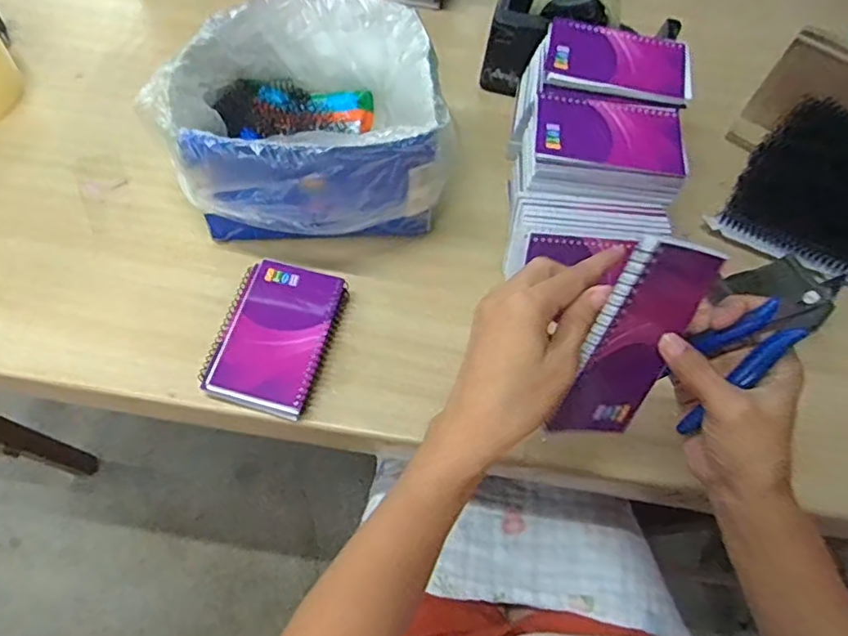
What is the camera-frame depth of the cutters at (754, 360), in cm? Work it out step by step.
Opposite edges: (684, 435), (844, 280)
True size across the line of sight: about 13.6 cm
Apparent size = sqrt((844 - 684)^2 + (435 - 280)^2) = 223 px
Focal length: about 580 px
Distance = focal length * true size / apparent size = 580 * 13.6 / 223 = 35.4 cm
